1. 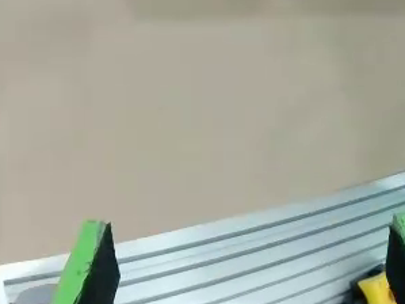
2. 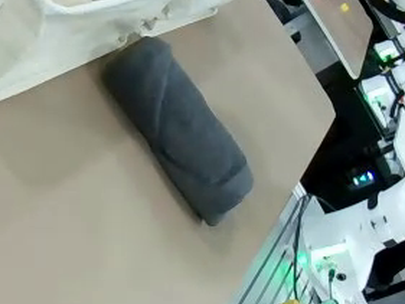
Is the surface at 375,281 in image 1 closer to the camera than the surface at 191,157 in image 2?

no

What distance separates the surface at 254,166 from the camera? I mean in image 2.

about 0.764 m

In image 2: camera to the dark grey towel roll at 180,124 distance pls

about 0.560 m

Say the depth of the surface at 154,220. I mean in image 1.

about 0.487 m

